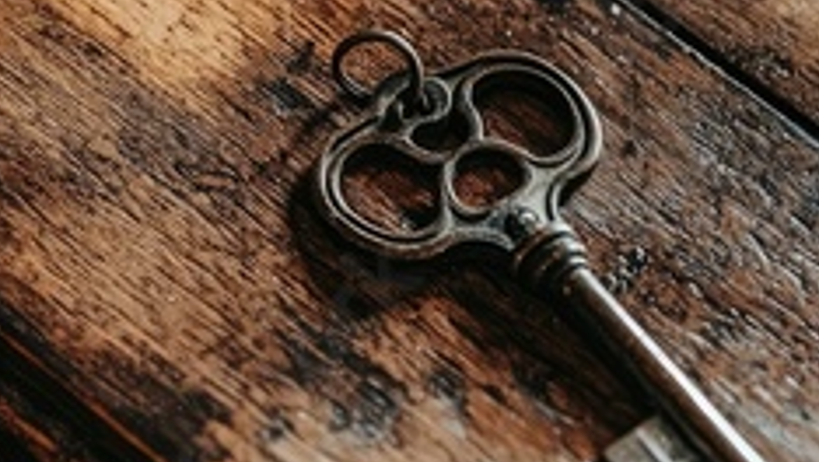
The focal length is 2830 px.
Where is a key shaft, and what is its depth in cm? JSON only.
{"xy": [656, 376], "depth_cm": 30.9}
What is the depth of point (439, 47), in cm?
33.4
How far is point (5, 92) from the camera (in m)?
0.331
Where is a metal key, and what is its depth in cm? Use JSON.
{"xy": [540, 257], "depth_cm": 31.4}
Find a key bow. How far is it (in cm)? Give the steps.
Position in the image: (456, 152)
Edge pixels: (313, 176), (600, 127)
Size in the image = √((600 - 313)² + (176 - 127)²) = 291 px
Actual size ≈ 3.3 cm
Depth = focal length × actual size / size in the image = 2830 × 3.3 / 291 = 32.1 cm
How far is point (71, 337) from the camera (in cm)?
31.6
